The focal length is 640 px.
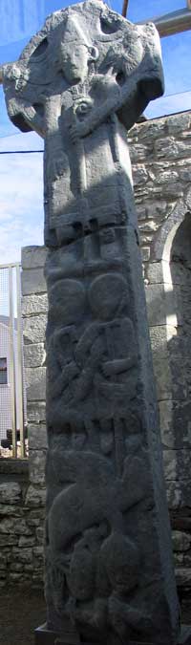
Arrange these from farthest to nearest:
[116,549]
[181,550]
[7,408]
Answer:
[7,408] > [181,550] > [116,549]

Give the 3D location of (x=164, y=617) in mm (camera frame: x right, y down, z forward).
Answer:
(260, 1109, 2402)

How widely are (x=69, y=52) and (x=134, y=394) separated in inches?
63.1

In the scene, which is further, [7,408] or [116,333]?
[7,408]

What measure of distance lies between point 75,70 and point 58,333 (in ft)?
3.97

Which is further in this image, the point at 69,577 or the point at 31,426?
the point at 31,426

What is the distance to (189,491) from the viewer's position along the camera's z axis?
4.37 metres

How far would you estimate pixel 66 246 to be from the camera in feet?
9.37

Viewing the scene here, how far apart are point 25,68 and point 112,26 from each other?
464mm

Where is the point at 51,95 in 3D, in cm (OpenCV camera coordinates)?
(-21, -107, 300)

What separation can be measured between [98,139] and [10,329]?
2.79 metres

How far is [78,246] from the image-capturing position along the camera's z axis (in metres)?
2.84

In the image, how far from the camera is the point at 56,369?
2756mm

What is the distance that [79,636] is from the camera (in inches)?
101

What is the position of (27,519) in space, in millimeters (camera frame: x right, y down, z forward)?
(-523, 1506, 4895)

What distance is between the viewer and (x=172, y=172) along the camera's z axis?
15.4ft

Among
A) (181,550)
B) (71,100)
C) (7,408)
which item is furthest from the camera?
(7,408)

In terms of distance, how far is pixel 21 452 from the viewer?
522cm

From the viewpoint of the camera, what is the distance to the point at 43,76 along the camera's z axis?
3043 mm

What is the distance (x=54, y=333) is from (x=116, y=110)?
1.02 m

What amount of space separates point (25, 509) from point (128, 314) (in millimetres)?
2792

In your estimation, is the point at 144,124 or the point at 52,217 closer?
the point at 52,217

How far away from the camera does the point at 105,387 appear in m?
2.61
